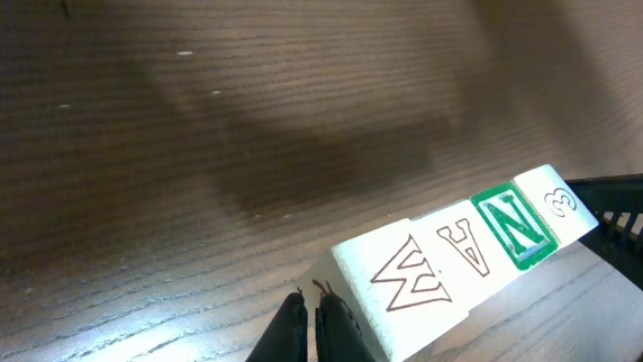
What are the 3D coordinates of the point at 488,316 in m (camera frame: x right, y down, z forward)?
(0.108, 0.088, 0.238)

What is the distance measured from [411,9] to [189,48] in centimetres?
12.7

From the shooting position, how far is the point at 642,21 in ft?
1.29

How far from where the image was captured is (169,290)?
132 mm

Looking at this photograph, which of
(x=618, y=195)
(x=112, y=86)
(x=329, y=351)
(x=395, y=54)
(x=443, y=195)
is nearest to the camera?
(x=329, y=351)

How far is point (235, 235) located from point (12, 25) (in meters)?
0.10

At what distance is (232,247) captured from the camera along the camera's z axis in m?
0.14

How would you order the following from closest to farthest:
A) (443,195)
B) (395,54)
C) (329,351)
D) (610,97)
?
(329,351)
(395,54)
(443,195)
(610,97)

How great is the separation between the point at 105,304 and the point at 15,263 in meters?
0.03

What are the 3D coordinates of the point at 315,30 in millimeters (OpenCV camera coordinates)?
(-3, -69, 167)

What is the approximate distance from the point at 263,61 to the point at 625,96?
0.40 metres

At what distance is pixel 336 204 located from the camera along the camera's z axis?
17.3 centimetres

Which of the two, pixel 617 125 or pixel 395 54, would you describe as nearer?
pixel 395 54

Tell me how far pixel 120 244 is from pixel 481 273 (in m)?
0.12

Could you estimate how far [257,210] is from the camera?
151 mm

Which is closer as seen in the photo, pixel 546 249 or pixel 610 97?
pixel 546 249

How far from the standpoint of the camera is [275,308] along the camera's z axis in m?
0.15

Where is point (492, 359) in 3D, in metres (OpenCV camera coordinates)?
(0.113, 0.118, 0.241)

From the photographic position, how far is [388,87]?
0.19m

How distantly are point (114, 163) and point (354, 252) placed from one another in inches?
3.45

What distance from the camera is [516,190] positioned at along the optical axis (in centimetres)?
13.3

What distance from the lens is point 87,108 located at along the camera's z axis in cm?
11.8
